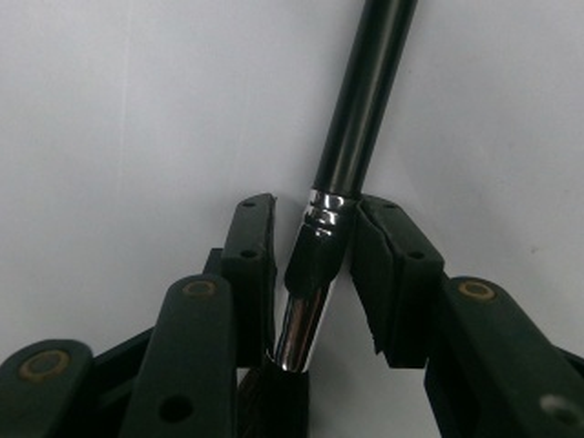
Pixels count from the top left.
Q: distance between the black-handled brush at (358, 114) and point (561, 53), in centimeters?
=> About 6.0cm.
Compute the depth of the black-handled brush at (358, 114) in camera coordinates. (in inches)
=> Maybe 3.4in.
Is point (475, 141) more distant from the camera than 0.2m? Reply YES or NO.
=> NO
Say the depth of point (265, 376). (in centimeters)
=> About 9.3cm.
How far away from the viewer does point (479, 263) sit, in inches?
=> Point (479, 263) sits about 4.4in away.
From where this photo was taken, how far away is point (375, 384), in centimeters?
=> 11.8cm or so.
